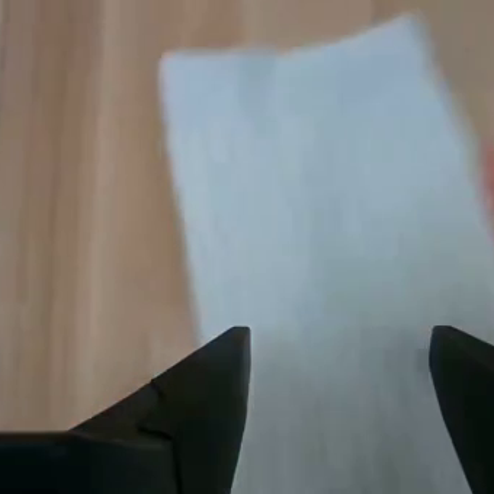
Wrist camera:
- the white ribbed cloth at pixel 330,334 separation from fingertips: 21 mm.
